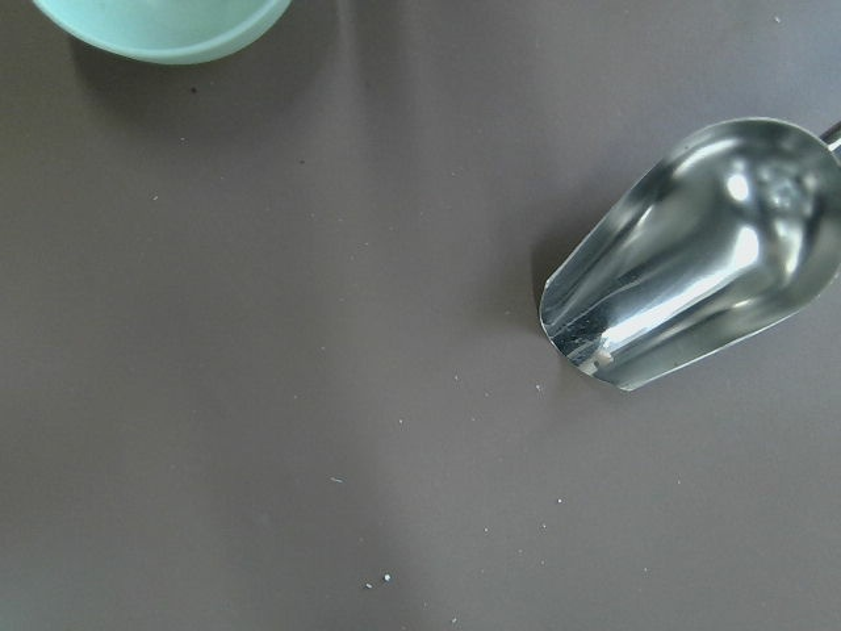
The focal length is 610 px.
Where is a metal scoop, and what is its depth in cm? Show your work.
Pixel: (719, 243)
Edges: (660, 162), (747, 337)
Size in the image = √((747 − 660)² + (337 − 162)²) = 195 px
Physical size ≈ 9.6 cm
Distance from the camera = focal length × physical size / size in the image = 610 × 9.6 / 195 = 30.0 cm
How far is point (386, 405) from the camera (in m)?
0.322
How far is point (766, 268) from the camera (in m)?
0.288
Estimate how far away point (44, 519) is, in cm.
32.5
